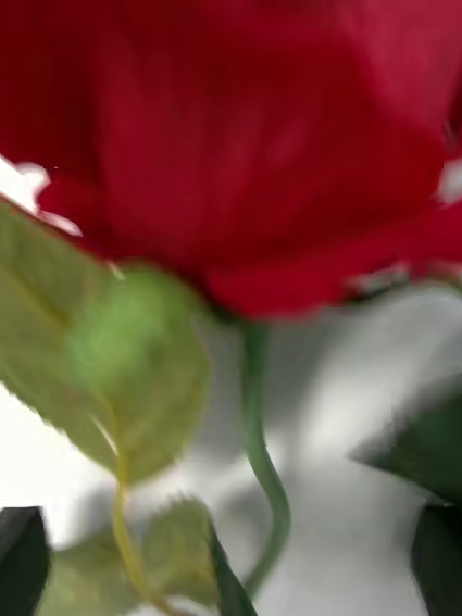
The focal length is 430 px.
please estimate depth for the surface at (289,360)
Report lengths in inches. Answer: Around 4.3 in
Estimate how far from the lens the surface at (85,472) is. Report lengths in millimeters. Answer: Around 119 mm
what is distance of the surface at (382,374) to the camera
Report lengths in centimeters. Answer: Around 10.7 cm
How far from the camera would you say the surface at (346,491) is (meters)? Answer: Around 0.108 m
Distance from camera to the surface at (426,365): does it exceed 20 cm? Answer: No
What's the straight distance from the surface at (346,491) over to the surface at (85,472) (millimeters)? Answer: Around 71 mm
